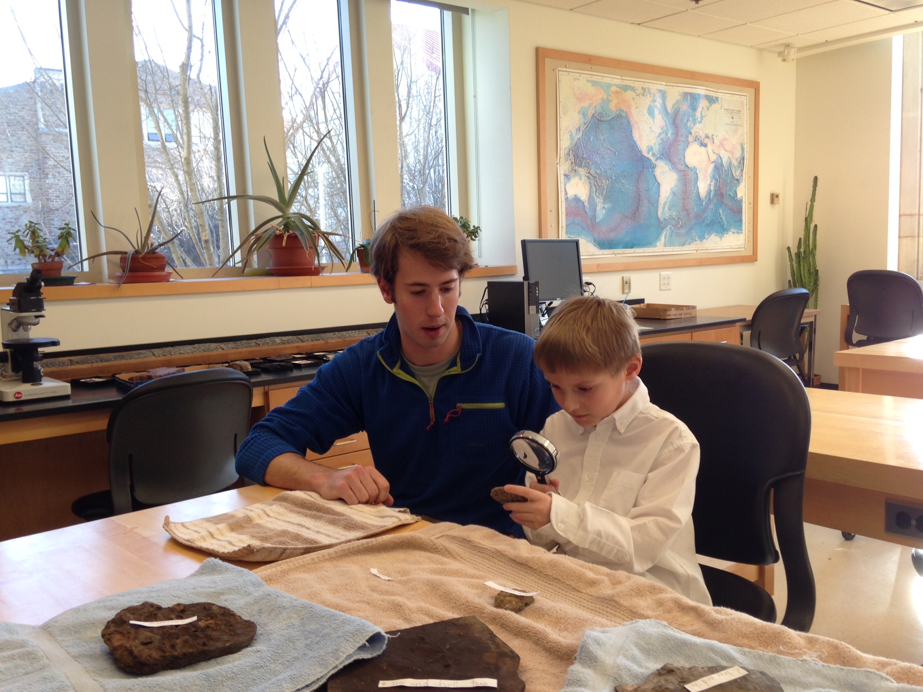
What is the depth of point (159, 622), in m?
0.81
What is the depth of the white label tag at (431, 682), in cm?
69.1
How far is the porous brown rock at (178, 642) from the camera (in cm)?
77.9
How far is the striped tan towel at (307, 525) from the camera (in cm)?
119.6
